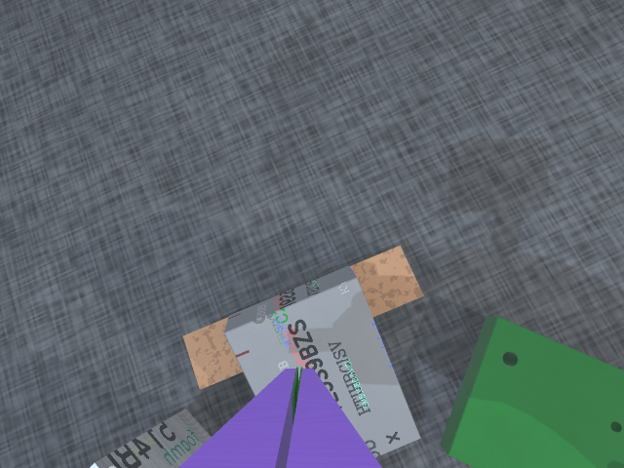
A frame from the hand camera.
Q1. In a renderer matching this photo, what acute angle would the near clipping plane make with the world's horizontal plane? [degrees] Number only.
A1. 13

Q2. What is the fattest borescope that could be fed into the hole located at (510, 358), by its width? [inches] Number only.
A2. 0.3

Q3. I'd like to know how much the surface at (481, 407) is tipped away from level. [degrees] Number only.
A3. 0

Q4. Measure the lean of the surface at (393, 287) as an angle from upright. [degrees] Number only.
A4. 90

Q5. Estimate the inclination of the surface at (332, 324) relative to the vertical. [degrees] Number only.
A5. 65

